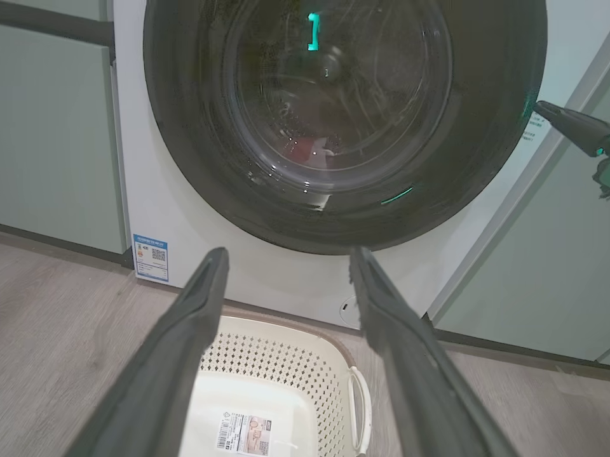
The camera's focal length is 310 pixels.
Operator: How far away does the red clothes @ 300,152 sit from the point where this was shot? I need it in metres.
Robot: about 0.499m
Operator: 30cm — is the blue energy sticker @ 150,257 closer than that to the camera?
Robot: no
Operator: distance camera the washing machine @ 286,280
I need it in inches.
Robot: about 24.9in
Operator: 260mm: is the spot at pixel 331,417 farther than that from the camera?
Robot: yes
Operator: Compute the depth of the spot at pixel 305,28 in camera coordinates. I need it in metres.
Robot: about 0.399m
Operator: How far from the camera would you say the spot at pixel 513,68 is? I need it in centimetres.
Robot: about 35.3cm
